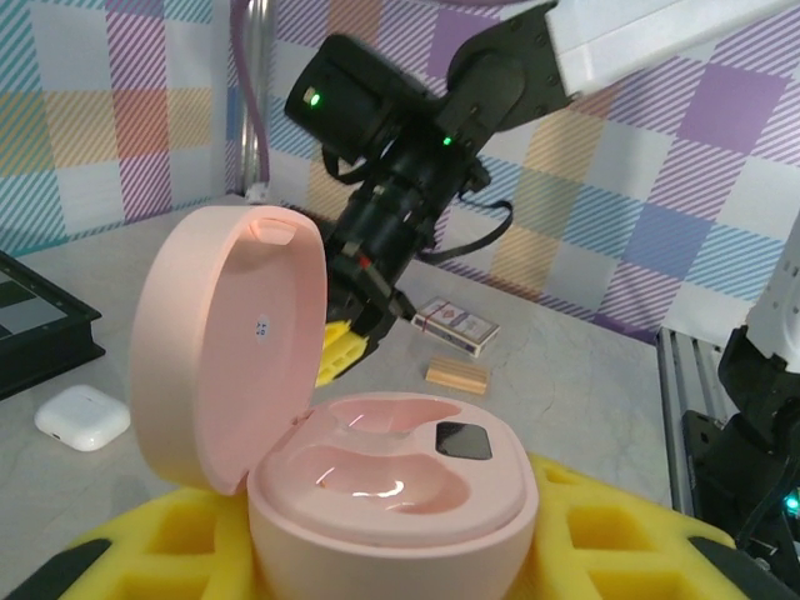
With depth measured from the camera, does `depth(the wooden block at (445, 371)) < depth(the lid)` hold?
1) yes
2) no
2) no
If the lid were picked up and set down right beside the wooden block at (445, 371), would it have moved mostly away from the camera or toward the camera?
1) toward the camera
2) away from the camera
2) away from the camera
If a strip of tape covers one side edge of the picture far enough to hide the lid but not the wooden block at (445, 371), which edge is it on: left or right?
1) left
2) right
1) left
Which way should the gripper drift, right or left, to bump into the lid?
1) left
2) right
1) left
